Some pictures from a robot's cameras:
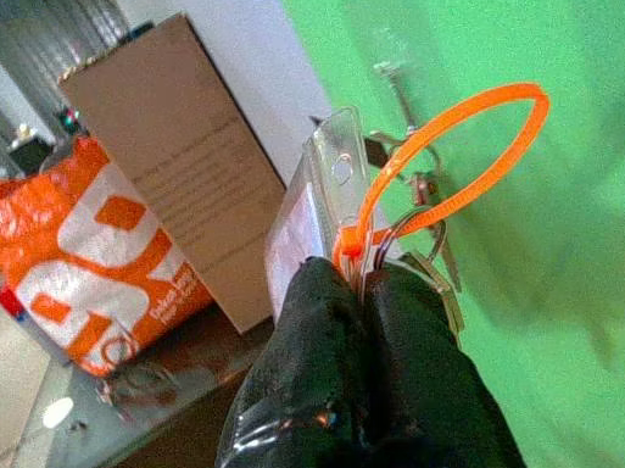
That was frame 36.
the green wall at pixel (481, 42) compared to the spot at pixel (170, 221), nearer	green wall at pixel (481, 42)
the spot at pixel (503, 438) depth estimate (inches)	2.5
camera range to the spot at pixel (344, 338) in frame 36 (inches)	2.8
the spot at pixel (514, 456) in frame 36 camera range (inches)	2.5
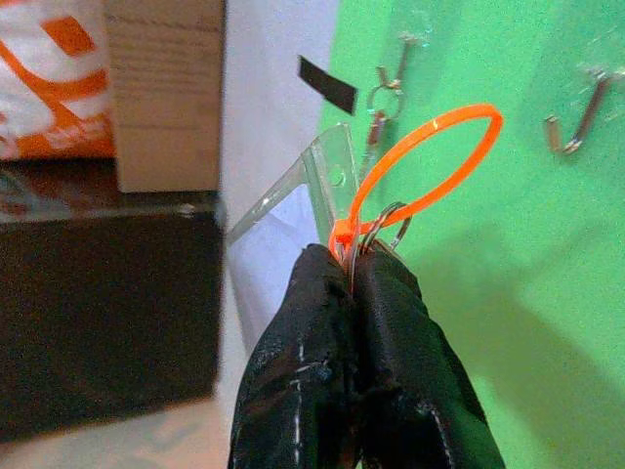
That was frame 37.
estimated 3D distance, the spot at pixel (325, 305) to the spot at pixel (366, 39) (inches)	8.8
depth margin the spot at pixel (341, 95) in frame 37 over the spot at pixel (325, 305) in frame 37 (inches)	8.3
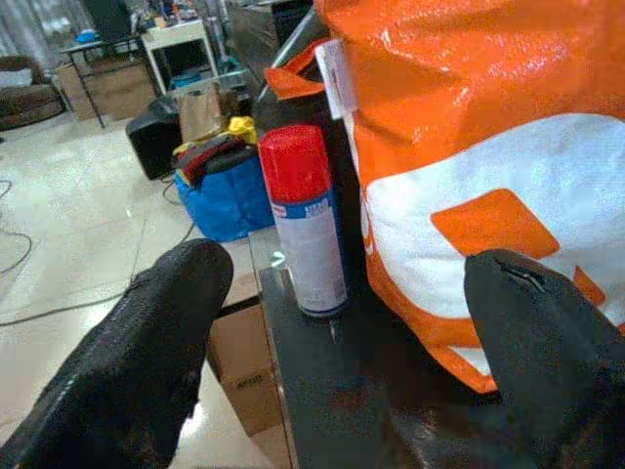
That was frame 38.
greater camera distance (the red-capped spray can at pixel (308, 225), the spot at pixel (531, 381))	red-capped spray can at pixel (308, 225)
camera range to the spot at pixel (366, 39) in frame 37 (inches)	9.7
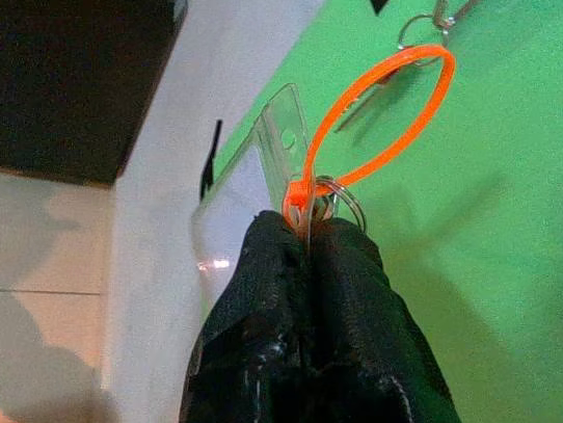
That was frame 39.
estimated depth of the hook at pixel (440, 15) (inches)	6.5
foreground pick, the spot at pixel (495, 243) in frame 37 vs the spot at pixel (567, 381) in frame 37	spot at pixel (567, 381) in frame 37
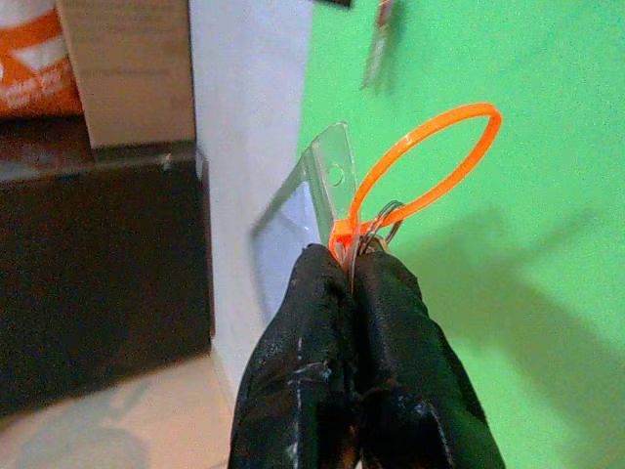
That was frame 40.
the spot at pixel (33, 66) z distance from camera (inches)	24.7
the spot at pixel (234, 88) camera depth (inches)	17.8
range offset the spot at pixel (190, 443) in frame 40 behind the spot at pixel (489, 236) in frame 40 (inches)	23.6
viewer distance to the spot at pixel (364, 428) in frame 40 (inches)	2.4
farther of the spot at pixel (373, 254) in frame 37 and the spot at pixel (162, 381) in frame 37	spot at pixel (162, 381) in frame 37
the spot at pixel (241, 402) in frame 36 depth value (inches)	2.7
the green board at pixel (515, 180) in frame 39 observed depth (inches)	5.2
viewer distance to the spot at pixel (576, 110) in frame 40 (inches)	6.1
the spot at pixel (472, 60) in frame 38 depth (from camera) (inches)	8.3
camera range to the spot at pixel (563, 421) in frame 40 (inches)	7.1
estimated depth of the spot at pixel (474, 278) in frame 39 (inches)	5.5
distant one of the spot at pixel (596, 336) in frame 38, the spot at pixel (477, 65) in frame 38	spot at pixel (477, 65) in frame 38
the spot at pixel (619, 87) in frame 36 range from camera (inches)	3.3
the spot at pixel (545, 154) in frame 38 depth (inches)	8.9
